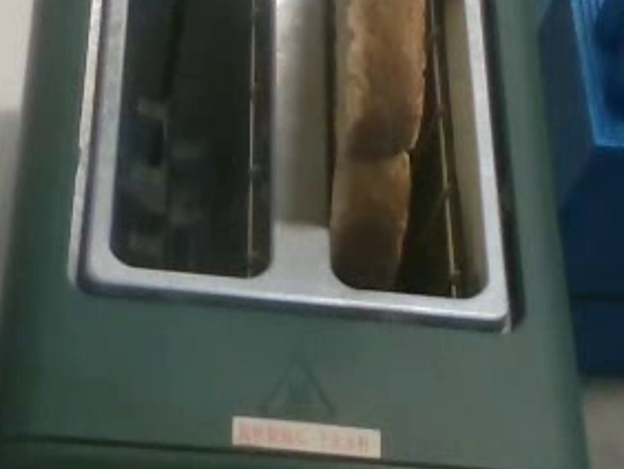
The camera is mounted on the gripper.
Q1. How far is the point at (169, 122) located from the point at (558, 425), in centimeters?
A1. Best guess: 18.5 cm.

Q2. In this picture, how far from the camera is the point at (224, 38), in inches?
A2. Roughly 15.7 in from the viewpoint.

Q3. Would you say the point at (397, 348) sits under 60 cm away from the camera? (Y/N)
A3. Y.

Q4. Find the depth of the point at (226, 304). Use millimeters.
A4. Depth: 276 mm.

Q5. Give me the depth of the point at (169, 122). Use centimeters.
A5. The depth is 41.9 cm.

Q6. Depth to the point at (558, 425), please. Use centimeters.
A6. 27.9 cm or so.

